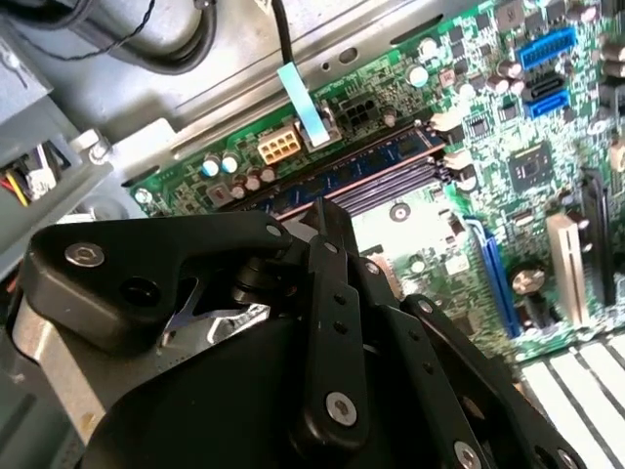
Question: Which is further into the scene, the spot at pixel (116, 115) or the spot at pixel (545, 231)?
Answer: My answer is the spot at pixel (545, 231).

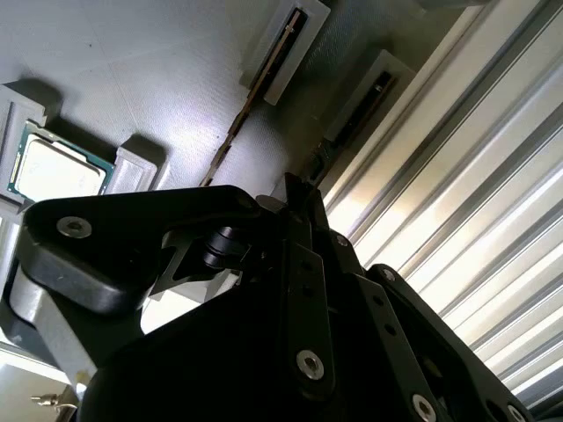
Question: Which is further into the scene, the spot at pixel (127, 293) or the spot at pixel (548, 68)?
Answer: My answer is the spot at pixel (548, 68).

